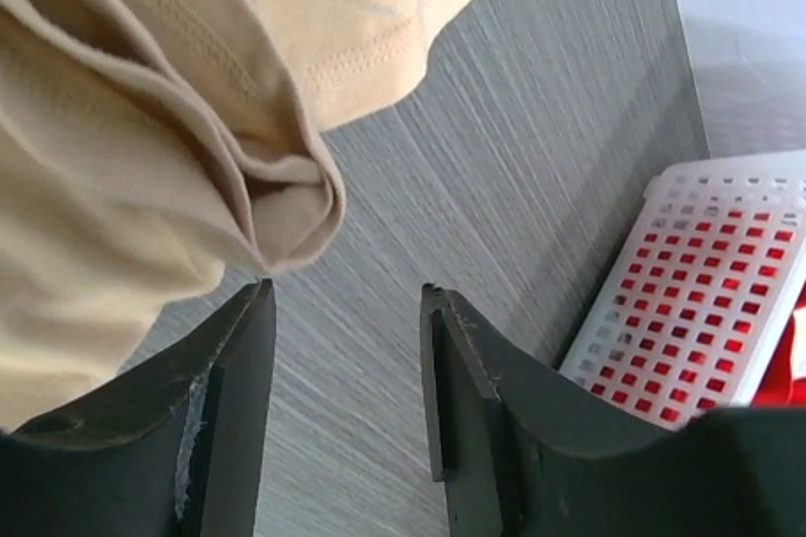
**If you stood in front of the camera facing into its lens, which hand would be on the side of the tan cloth at 87,20: right or left?**
Right.

**To tow the basket at 686,321 further from the centre of the photo, which side of it should the rope be tied to, left or right?**
Right.

**Should a centred tool travel towards or away from the right side of the frame to grab the tan cloth at 87,20?**
Away from.

